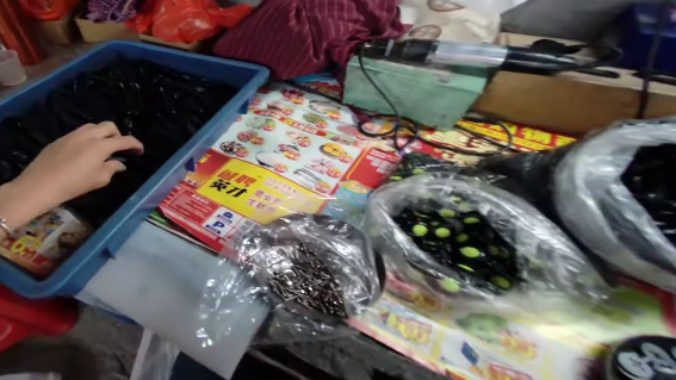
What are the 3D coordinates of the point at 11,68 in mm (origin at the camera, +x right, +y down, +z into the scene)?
(-537, -250, 465)

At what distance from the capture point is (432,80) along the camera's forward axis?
0.499 metres

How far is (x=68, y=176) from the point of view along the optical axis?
0.278 m

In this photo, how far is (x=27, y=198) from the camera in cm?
25.8

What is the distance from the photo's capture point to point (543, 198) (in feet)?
1.533

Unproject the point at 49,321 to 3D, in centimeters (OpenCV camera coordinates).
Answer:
(-60.7, 39.0, 77.7)

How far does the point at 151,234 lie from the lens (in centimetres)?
38.1

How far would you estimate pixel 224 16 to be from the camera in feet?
1.730

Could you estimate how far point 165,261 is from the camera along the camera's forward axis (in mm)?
364

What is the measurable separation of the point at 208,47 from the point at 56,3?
328mm

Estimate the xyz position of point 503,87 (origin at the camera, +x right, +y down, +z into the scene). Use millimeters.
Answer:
(203, -179, 552)

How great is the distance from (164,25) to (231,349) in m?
0.555

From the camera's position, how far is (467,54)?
1.601 ft

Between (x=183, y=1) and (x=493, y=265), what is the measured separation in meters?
0.615

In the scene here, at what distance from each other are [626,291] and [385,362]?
0.808ft

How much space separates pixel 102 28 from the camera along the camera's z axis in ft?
1.767
